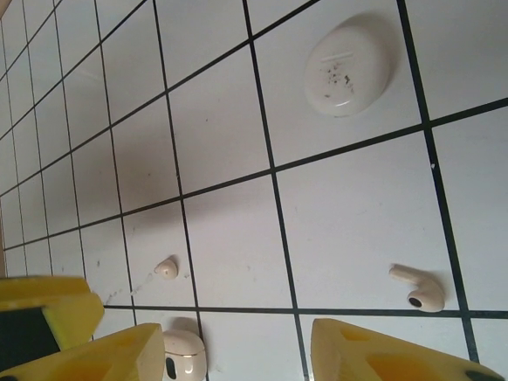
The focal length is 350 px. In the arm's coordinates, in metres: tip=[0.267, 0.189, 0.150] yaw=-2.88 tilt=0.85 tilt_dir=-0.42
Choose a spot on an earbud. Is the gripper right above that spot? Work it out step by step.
Earbud: at (165, 268)
Where the gripper would land: (394, 275)
Gap right in the picture ~ -0.196 m
Gap up in the picture ~ -0.010 m (measured parallel to the ground, though from here the point appears above the landing spot)
Picture right, in the arm's axes = (cos(yaw), sin(yaw)) = (cos(-2.88), sin(-2.88)) = (-0.966, -0.259)
Picture up, in the arm's axes = (-sin(yaw), cos(yaw)) = (0.259, -0.966)
Move = gap right * picture right + gap up * picture up = -0.196 * (-0.966, -0.259) + (-0.010) * (0.259, -0.966) = (0.187, 0.060) m
Goal = tip + move = (0.267, 0.189) + (0.187, 0.060) = (0.454, 0.249) m
Length of the move = sqrt(0.187**2 + 0.060**2) = 0.196 m
Lined up (within 0.02 m)? 0.196 >= 0.02, so no
